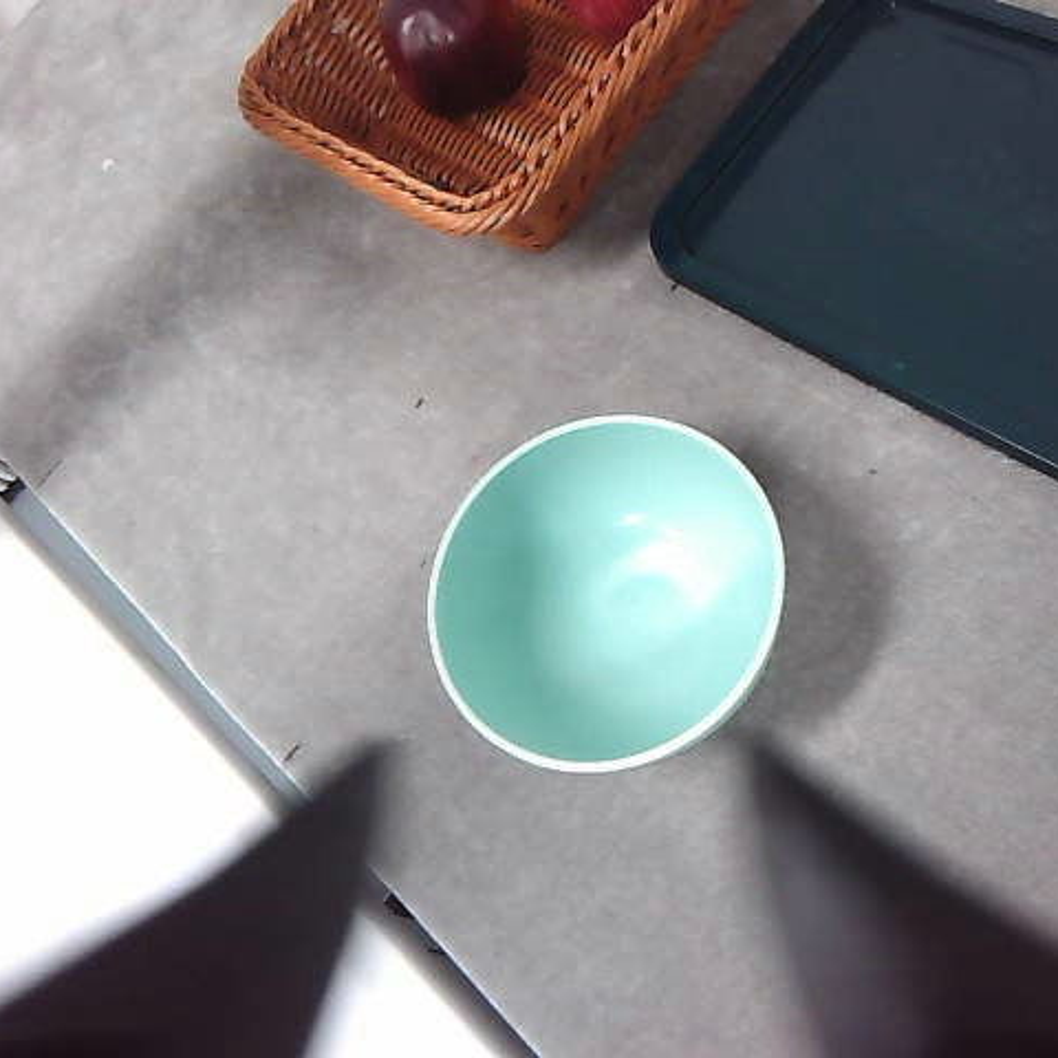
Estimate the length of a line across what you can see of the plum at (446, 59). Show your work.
Real span ~ 6.3 cm
Edge pixels: (389, 59), (525, 59)
Apparent span = 525 - 389 = 136 px
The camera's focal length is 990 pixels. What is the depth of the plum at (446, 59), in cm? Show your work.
Depth = focal length * real span / apparent span = 990 * 6.3 / 136 = 45.9 cm
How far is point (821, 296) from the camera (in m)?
0.384
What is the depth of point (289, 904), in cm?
8.4
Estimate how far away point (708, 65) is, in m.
0.450
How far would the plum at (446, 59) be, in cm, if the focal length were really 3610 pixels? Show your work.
Depth = focal length * real span / apparent span = 3610 * 6.3 / 136 = 167.2 cm
